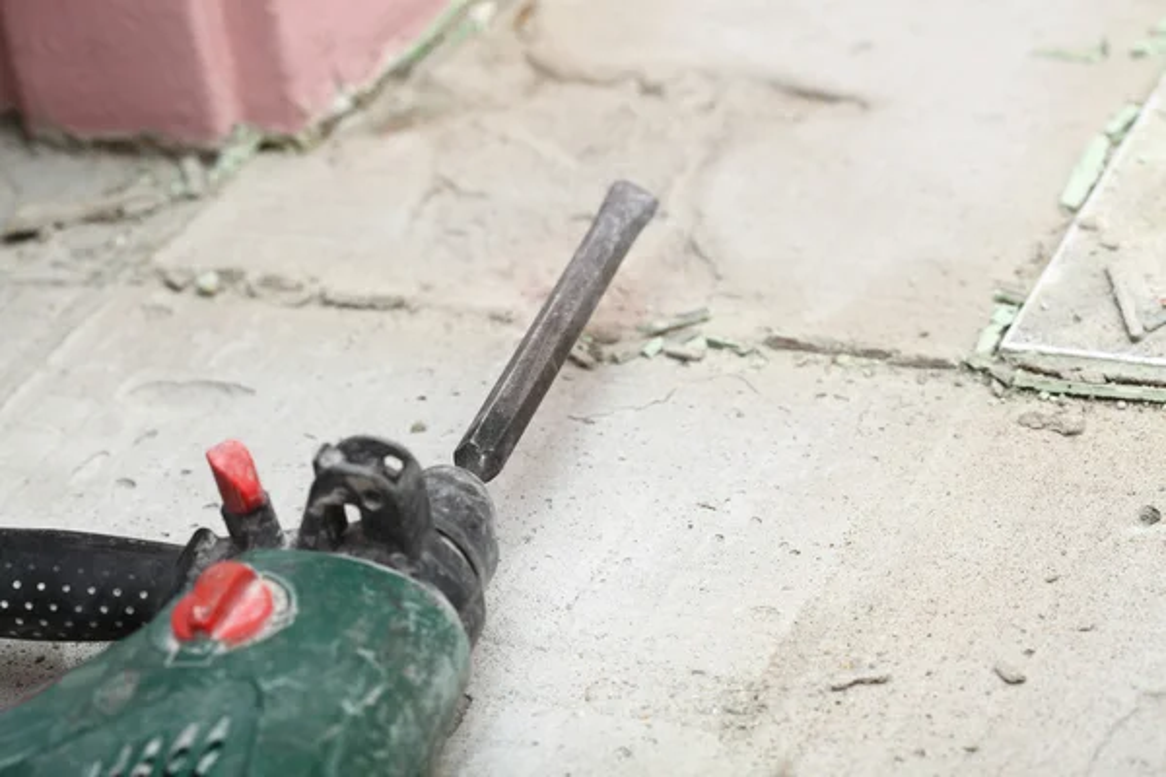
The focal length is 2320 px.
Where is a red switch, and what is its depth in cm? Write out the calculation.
Pixel: (224, 605)
Opposite edges: (171, 624), (267, 589)
Span in pixels = sqrt((267 - 171)**2 + (624 - 589)**2) = 102 px
Actual span ~ 4.2 cm
Depth = focal length * actual span / span in pixels = 2320 * 4.2 / 102 = 95.5 cm
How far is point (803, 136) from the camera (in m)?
1.45
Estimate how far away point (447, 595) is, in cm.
102.8
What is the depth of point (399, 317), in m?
1.34
